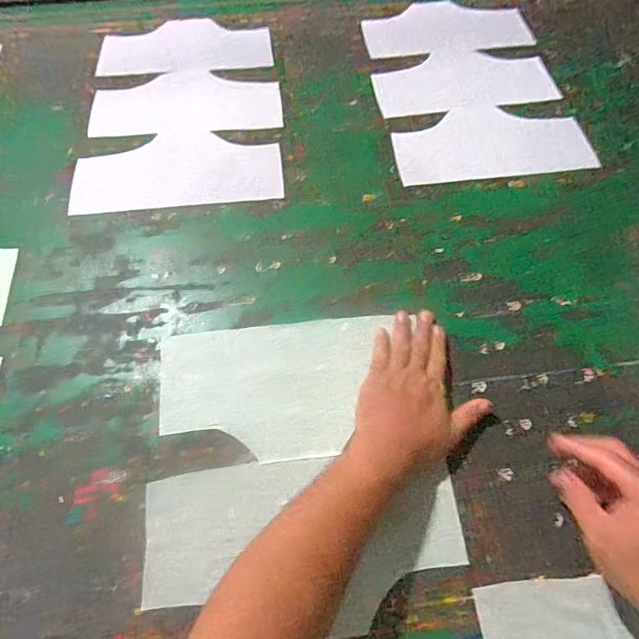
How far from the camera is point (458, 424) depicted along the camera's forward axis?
49.0cm

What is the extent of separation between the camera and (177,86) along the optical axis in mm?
787

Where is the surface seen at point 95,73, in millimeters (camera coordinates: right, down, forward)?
(-403, -443, 803)

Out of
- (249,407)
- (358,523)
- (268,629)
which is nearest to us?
(268,629)

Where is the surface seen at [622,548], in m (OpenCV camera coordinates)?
(0.251, 0.190, 0.369)

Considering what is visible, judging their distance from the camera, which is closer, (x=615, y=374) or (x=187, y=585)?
(x=187, y=585)

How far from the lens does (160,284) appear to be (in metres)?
0.60

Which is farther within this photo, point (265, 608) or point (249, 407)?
point (249, 407)

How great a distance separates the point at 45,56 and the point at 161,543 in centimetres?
86.2

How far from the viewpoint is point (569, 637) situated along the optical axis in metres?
0.43

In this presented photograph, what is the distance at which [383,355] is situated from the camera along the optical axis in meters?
0.53

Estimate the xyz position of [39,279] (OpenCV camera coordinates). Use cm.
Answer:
(-37.9, -5.3, 60.2)

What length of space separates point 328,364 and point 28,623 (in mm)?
393

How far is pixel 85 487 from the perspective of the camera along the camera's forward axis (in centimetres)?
48.5

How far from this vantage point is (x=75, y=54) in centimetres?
82.4

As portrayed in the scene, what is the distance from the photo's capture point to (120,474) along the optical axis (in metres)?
0.49

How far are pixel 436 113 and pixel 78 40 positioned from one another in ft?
2.23

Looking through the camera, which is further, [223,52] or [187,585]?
[223,52]

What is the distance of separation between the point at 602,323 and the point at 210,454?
512mm

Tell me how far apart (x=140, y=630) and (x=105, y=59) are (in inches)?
35.34

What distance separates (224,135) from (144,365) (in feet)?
1.33

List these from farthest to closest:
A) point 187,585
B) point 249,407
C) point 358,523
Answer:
1. point 249,407
2. point 187,585
3. point 358,523

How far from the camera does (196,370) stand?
21.18 inches
